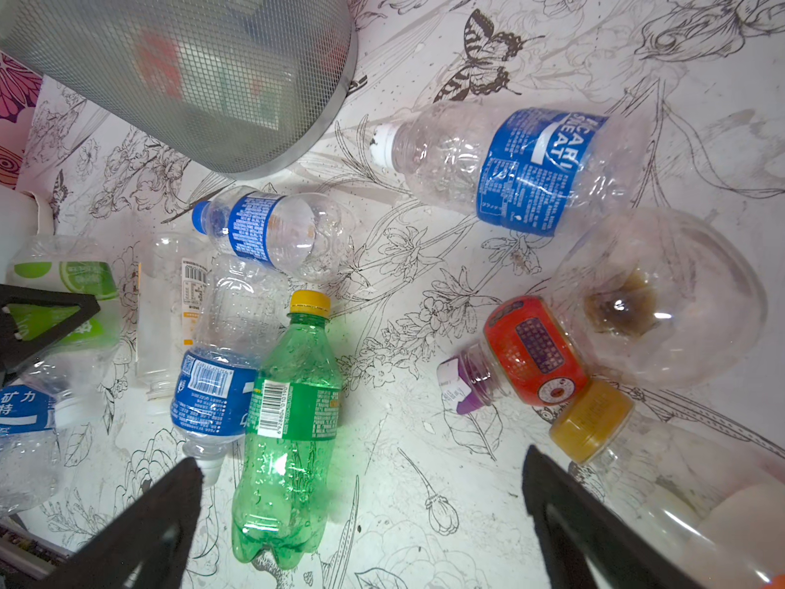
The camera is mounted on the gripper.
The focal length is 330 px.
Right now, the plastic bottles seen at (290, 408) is 123 millimeters from the gripper tips.
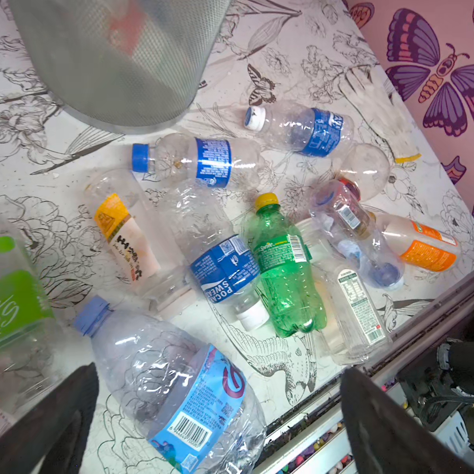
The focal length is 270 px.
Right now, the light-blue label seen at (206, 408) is 170 millimeters from the gripper tips.
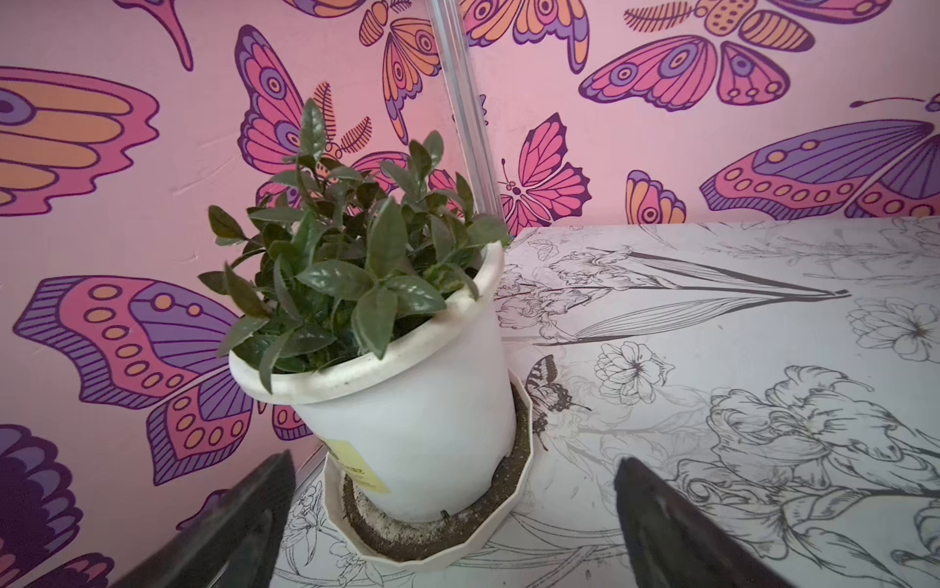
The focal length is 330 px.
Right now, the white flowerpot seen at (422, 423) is 73 millimeters from the gripper tips.
